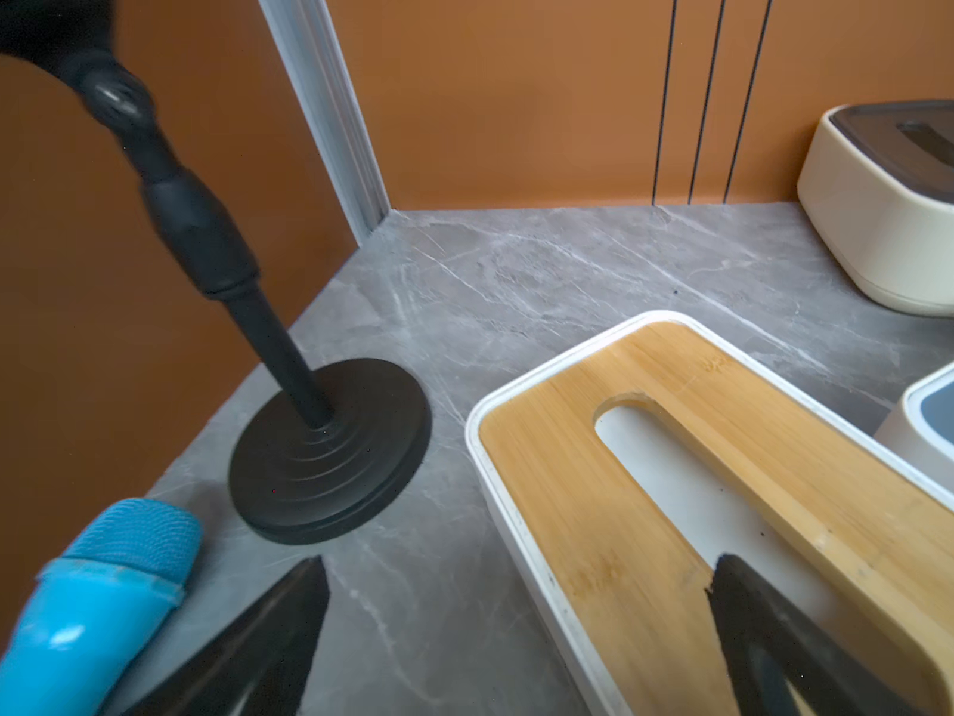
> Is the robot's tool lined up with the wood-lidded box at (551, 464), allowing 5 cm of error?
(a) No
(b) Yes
b
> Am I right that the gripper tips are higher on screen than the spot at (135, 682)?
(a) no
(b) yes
b
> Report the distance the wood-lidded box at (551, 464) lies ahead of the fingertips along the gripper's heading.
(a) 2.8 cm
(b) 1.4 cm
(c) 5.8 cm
c
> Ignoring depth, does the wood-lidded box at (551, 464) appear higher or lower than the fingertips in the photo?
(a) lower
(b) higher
b
